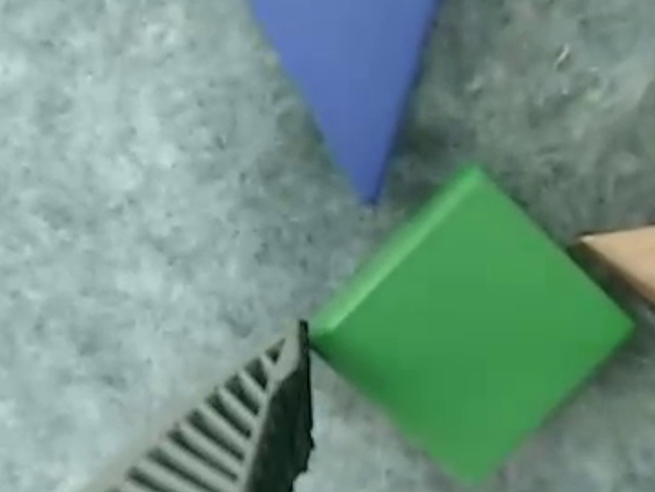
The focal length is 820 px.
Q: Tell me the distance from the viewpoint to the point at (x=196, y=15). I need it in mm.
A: 121
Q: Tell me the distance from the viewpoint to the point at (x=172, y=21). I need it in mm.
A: 121
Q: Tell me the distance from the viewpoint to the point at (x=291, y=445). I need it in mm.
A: 110
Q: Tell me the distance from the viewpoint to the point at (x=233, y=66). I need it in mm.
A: 122
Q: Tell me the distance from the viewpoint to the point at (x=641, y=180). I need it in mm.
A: 122
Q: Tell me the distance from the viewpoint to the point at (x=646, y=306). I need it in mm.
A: 125
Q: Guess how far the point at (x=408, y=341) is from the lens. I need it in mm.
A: 118
